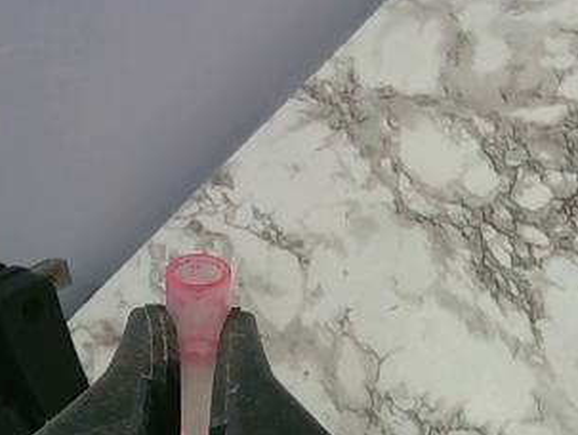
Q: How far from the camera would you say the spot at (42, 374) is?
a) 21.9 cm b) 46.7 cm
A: a)
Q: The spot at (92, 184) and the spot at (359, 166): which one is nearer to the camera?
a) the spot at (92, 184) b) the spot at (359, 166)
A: b)
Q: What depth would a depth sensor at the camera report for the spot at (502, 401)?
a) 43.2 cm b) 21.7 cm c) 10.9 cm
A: a)
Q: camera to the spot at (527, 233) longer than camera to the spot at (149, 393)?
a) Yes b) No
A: a)
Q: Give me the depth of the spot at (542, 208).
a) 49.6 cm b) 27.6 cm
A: a)
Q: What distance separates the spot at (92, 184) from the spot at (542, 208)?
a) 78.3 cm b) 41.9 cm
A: b)
